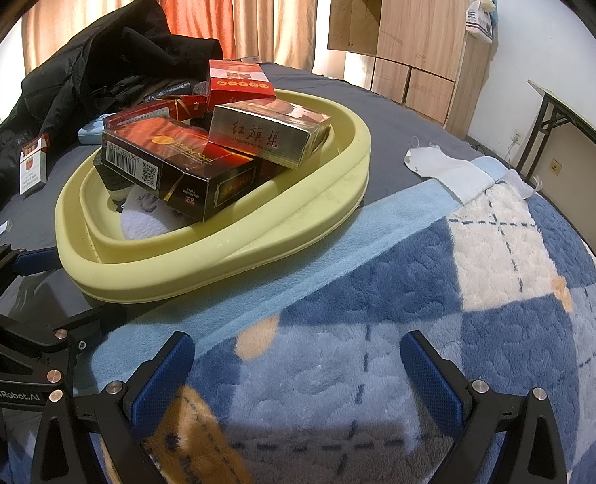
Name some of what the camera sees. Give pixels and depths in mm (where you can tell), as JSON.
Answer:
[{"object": "silver carton", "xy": [269, 132]}, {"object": "pale yellow basin", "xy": [230, 266]}, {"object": "dark barcode carton", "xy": [173, 168]}, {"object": "cigarette pack", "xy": [31, 165]}, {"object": "blue checked blanket", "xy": [456, 269], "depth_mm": 147}]

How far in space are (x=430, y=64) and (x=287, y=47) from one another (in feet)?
3.991

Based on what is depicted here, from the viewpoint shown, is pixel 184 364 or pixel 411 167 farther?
pixel 411 167

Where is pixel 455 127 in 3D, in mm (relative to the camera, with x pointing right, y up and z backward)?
(1087, 824, -1405)

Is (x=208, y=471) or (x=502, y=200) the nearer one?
(x=208, y=471)

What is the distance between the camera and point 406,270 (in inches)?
5.77

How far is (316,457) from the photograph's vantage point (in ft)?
0.263

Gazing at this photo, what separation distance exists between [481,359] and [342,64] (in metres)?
2.378

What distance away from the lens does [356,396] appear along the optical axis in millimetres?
102

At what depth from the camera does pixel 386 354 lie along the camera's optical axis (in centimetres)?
11.5

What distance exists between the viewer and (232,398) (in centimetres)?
9.9

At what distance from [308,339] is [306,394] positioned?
28mm

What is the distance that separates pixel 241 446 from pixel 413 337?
0.295 feet

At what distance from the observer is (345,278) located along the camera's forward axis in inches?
5.63

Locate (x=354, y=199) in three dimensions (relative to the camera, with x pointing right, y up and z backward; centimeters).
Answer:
(3.2, 2.4, -14.1)

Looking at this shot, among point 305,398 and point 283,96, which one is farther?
point 283,96

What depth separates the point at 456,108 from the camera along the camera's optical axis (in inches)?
50.38

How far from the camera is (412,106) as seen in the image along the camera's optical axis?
149.5 centimetres
